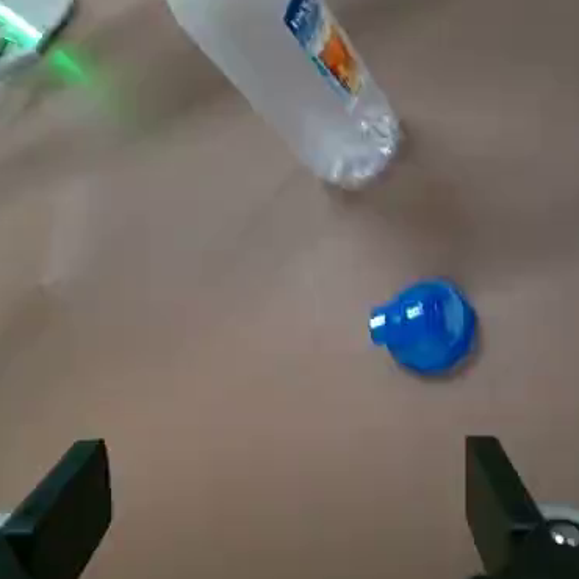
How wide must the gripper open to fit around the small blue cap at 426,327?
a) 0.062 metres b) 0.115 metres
a
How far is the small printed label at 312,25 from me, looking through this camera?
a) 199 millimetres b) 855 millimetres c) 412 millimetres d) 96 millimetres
c
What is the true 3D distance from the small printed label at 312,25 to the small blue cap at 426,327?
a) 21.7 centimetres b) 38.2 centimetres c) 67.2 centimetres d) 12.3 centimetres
a
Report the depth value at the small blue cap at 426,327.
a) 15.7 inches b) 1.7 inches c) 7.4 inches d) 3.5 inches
a
